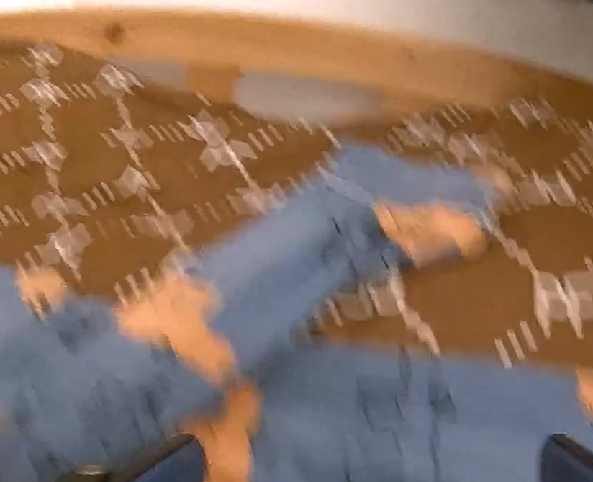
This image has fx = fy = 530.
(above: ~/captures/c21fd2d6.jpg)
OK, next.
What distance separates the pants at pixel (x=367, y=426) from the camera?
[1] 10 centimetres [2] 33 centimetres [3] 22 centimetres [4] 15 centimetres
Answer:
3
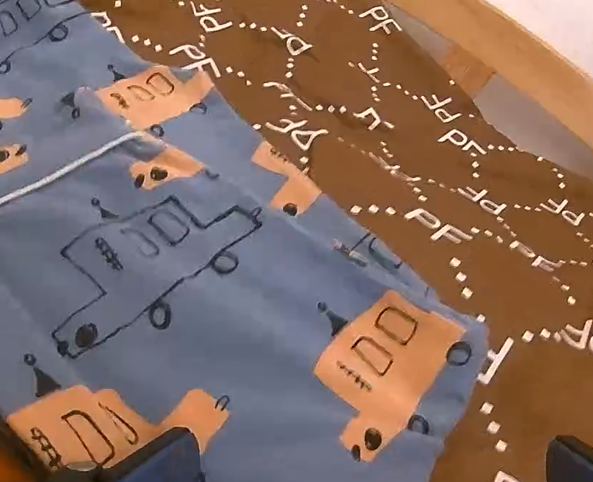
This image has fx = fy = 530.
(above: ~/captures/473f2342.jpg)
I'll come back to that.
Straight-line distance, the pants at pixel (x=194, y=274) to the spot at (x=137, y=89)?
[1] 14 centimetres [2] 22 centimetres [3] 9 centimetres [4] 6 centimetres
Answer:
1
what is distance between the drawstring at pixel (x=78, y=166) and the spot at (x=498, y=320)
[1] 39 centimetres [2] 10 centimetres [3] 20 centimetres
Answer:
3
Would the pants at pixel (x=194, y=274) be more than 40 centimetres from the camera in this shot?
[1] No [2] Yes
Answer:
1
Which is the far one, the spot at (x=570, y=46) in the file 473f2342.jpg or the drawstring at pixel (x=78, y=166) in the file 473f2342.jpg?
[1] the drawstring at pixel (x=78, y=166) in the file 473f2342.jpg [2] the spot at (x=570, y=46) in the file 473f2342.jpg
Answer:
2
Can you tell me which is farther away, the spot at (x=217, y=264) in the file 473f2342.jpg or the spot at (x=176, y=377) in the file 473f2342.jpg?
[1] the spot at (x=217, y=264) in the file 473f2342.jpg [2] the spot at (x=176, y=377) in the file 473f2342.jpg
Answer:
1
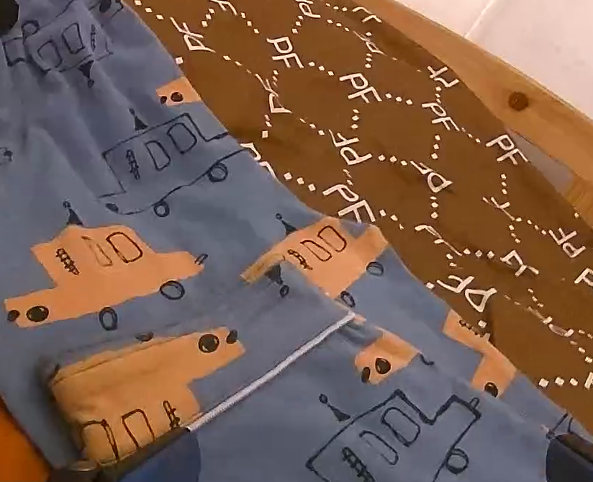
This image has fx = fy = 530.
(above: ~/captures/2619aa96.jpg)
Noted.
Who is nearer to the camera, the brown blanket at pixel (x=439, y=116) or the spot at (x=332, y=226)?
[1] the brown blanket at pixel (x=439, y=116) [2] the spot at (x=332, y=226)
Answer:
2
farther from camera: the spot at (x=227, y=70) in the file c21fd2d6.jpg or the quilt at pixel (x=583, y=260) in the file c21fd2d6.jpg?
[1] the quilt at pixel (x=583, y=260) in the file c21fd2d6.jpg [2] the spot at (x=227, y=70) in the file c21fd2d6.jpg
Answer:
2
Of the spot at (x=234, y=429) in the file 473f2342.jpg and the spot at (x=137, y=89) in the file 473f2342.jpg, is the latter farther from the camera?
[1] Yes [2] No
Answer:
1
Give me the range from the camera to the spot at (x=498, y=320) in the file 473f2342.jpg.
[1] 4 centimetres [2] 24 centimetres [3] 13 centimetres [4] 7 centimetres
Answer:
2
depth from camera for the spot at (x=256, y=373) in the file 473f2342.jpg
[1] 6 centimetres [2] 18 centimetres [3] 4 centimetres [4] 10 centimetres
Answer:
2
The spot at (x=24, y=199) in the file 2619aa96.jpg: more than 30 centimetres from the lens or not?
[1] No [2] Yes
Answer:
1
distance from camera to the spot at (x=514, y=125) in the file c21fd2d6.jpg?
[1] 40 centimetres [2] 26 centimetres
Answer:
1
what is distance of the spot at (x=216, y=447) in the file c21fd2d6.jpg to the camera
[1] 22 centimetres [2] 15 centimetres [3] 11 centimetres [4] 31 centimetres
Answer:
1
